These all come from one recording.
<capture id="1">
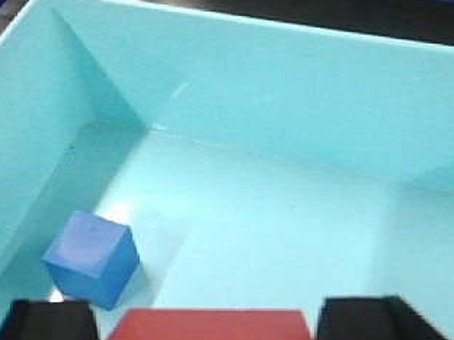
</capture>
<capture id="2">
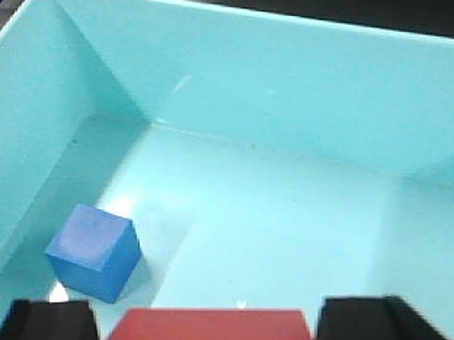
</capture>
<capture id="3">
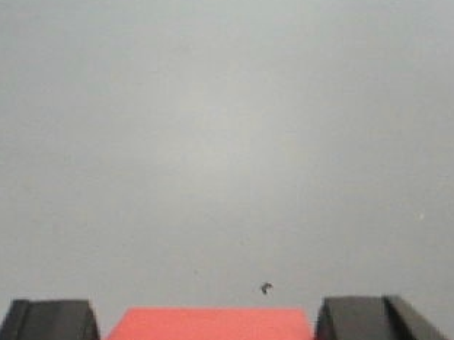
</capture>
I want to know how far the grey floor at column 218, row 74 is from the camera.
63.9 inches.
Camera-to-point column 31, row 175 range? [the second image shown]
16.5 inches.
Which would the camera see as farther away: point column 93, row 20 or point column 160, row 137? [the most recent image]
Point column 93, row 20.
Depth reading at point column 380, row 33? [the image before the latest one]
13.9 inches.
